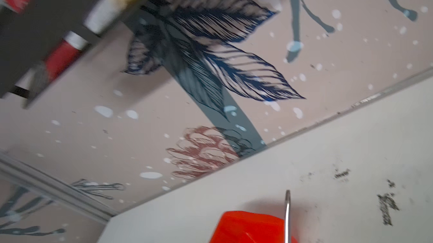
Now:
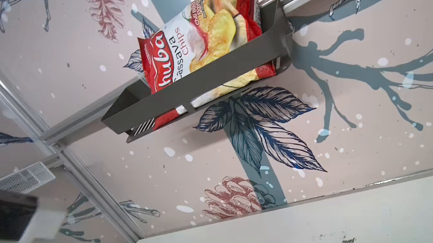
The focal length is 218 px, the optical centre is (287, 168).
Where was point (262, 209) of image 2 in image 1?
[239, 157]
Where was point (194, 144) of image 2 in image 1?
[132, 95]
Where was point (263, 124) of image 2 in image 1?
[214, 50]
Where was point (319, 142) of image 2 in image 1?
[290, 61]
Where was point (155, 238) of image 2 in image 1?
[128, 213]
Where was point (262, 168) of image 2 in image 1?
[228, 109]
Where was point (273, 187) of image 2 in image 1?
[245, 129]
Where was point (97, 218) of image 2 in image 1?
[49, 207]
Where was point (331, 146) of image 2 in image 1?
[305, 64]
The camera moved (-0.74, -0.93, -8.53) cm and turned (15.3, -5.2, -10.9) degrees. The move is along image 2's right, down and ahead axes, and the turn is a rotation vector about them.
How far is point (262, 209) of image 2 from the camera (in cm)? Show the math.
Match in image 1: (239, 157)
Lens distortion: small
Corrected for the turn = (239, 157) rotated by (-15.3, 5.2, 10.9) degrees = (256, 208)
Disparity in x = 256 - 262 = -6 px, too small to triangulate
Depth by eye ~ 68.4 cm
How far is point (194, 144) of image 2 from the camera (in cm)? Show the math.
Match in image 1: (132, 95)
Lens distortion: small, but non-square pixels can throw off triangulation
Depth by eye ~ 62.8 cm
